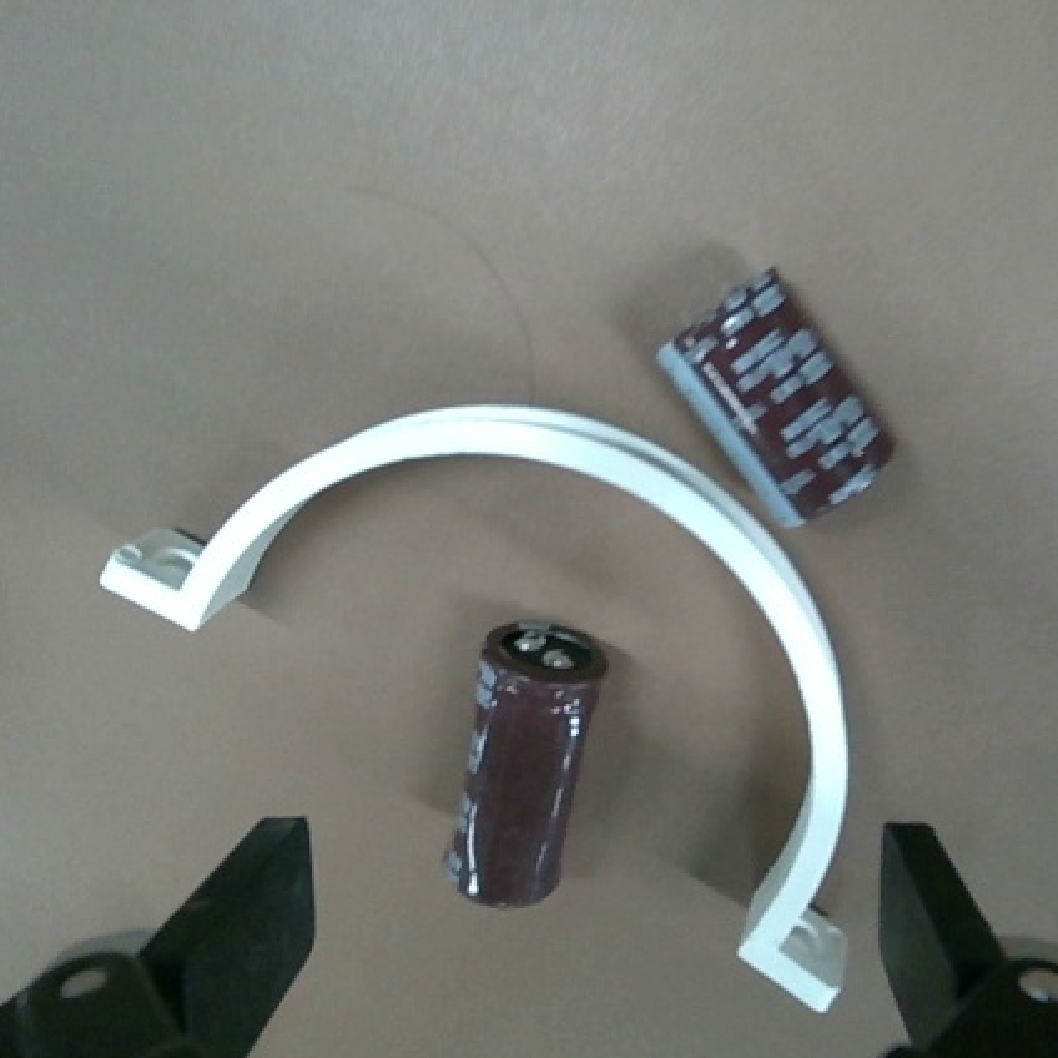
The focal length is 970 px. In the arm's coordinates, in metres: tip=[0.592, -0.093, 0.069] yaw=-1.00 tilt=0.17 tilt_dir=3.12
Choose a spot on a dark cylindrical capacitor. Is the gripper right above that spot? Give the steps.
Dark cylindrical capacitor: pixel (540, 672)
Going straight down, the gripper lands at: (644, 690)
Offset right in the picture ~ -0.020 m
Offset up in the picture ~ 0.014 m
Picture right, in the arm's axes = (cos(yaw), sin(yaw)) = (cos(-1.00), sin(-1.00)) = (0.540, -0.841)
Picture up, in the arm's axes = (-sin(yaw), cos(yaw)) = (0.841, 0.540)
Move = offset right * picture right + offset up * picture up = -0.020 * (0.540, -0.841) + 0.014 * (0.841, 0.540) = (0.001, 0.024) m
New position = tip + move = (0.592, -0.093) + (0.001, 0.024) = (0.593, -0.069) m
Distance to move = sqrt(0.001**2 + 0.024**2) = 0.024 m
Lined up (within 0.02 m)? 0.024 >= 0.02, so no
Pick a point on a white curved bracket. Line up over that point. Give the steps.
White curved bracket: pixel (175, 575)
Going straight down, the gripper lands at: (644, 690)
Offset right in the picture ~ -0.108 m
Offset up in the picture ~ 0.034 m
Picture right, in the arm's axes = (cos(yaw), sin(yaw)) = (cos(-1.00), sin(-1.00)) = (0.540, -0.841)
Picture up, in the arm's axes = (-sin(yaw), cos(yaw)) = (0.841, 0.540)
Move = offset right * picture right + offset up * picture up = -0.108 * (0.540, -0.841) + 0.034 * (0.841, 0.540) = (-0.030, 0.109) m
New position = tip + move = (0.592, -0.093) + (-0.030, 0.109) = (0.562, 0.016) m
Distance to move = sqrt((-0.030)**2 + 0.109**2) = 0.113 m
Lined up already (within 0.02 m)? 0.113 >= 0.02, so no
